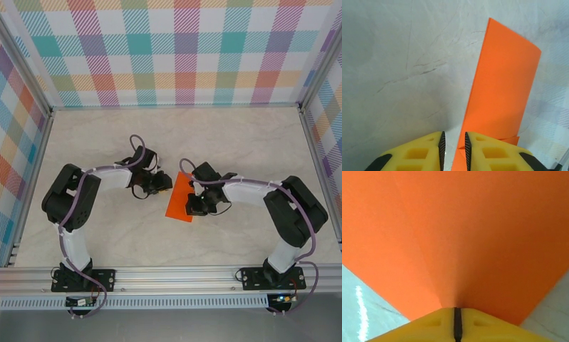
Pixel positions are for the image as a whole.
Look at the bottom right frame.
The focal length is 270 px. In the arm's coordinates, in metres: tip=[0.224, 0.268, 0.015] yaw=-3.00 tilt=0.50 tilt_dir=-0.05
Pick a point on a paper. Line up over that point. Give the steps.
Paper: pixel (471, 193)
Where the gripper would land: (458, 322)
Error right in the image ≈ 0.006 m
Error up in the image ≈ 0.047 m
Image right, in the arm's axes = (cos(yaw), sin(yaw)) = (cos(-3.00), sin(-3.00)) = (-0.990, -0.141)
Image up, in the arm's axes = (-sin(yaw), cos(yaw)) = (0.141, -0.990)
Move = error right × image right + error up × image up = 0.006 × (-0.990, -0.141) + 0.047 × (0.141, -0.990) = (0.001, -0.047) m
Target = tip + move = (0.224, 0.268) + (0.001, -0.047) = (0.225, 0.221) m
Distance to move = √(0.001² + (-0.047)²) = 0.047 m
Lined up before moving (within 0.02 m)? 0.047 ≥ 0.02, so no
